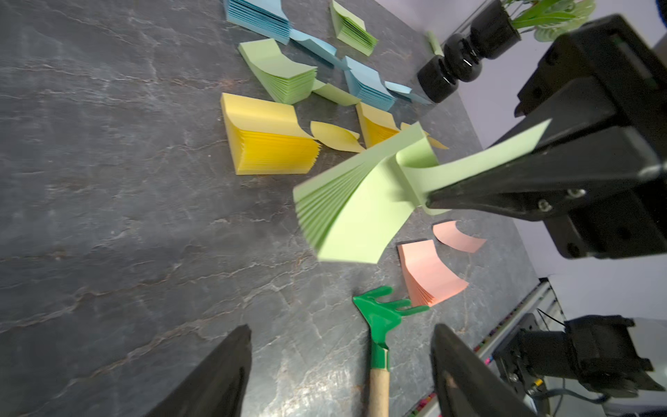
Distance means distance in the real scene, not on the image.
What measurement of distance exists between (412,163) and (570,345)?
0.418 metres

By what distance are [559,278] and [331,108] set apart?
69.8 cm

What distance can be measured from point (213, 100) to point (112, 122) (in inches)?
3.19

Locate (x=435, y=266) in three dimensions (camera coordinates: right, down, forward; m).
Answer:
(0.135, 0.078, 0.320)

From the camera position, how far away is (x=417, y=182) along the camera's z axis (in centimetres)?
11.5

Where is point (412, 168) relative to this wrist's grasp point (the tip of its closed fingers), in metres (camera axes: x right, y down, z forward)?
(0.036, -0.067, 0.016)

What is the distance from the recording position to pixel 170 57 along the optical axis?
0.705ft

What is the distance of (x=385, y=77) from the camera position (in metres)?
0.458

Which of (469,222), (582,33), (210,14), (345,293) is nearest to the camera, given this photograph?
(582,33)

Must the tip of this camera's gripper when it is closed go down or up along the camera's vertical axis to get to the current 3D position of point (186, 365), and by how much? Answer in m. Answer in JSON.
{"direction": "down", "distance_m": 0.046}

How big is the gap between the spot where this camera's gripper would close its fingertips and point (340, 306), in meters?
0.140

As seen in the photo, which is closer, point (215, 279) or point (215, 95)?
point (215, 279)

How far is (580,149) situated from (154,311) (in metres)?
0.232

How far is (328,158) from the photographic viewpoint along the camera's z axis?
0.293 meters

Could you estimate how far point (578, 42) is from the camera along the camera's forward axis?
88 millimetres

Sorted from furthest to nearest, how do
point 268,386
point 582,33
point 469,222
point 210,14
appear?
point 469,222 → point 210,14 → point 268,386 → point 582,33

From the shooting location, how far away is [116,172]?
163 mm

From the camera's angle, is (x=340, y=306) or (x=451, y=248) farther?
(x=451, y=248)

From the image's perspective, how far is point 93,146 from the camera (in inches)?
6.33

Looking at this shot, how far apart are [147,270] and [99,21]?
0.195 metres

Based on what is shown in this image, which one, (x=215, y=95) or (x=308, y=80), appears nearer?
(x=215, y=95)

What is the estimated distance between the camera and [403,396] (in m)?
0.236

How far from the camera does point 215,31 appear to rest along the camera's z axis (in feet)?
0.838

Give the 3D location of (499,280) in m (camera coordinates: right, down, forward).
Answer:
(0.312, 0.134, 0.448)

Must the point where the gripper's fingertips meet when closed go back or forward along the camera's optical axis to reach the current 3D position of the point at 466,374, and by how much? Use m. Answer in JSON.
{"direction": "back", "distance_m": 0.025}

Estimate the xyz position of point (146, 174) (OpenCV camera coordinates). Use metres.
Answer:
(-0.140, -0.021, 0.173)

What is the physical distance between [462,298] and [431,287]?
0.114 m
